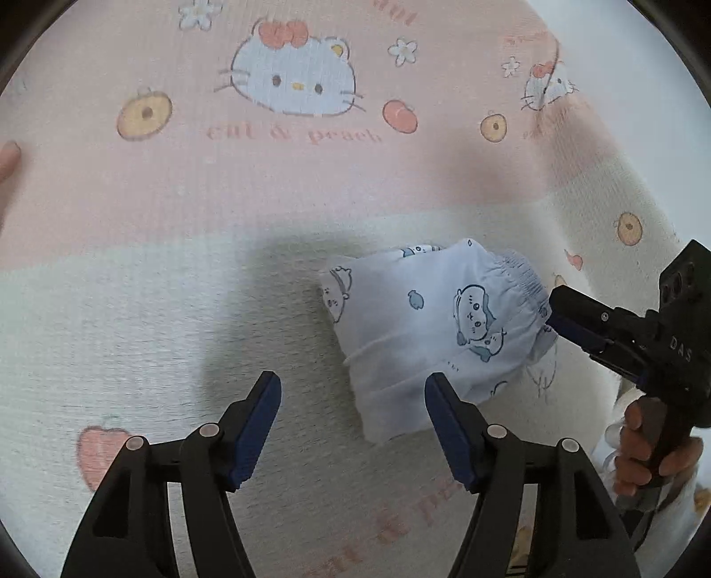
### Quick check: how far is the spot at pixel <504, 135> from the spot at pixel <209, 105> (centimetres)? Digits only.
51.1

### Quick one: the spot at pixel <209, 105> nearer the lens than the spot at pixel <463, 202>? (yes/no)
Yes

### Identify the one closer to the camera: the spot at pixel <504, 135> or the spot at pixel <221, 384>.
spot at pixel <221, 384>

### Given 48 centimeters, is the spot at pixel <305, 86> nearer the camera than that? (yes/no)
Yes

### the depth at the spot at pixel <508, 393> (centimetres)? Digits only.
21.7

